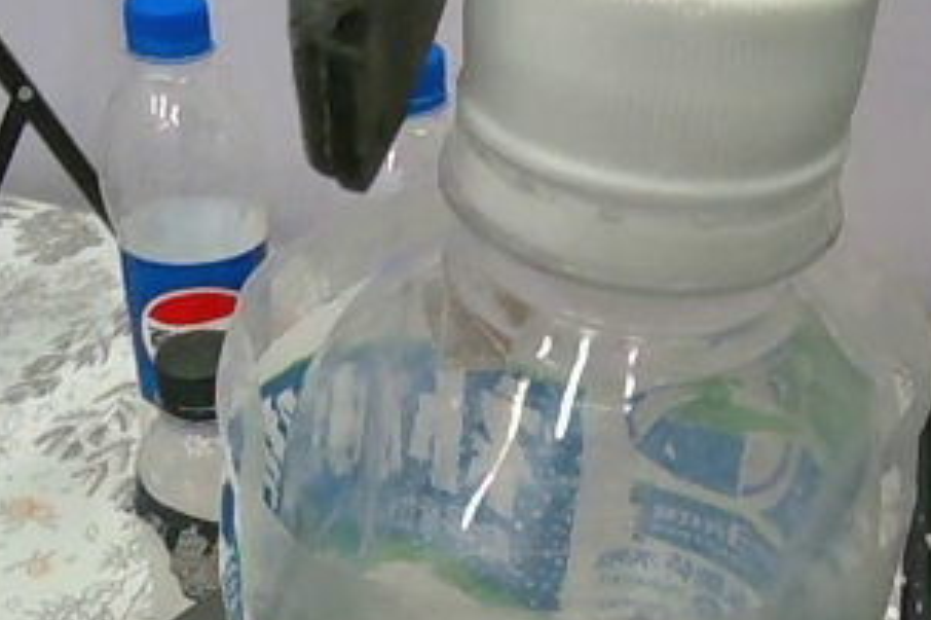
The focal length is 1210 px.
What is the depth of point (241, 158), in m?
0.474
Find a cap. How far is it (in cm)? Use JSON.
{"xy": [664, 16], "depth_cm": 7.4}
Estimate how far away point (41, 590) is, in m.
0.523
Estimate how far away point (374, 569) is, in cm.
9.0
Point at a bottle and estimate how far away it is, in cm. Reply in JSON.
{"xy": [180, 149], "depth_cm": 45.4}
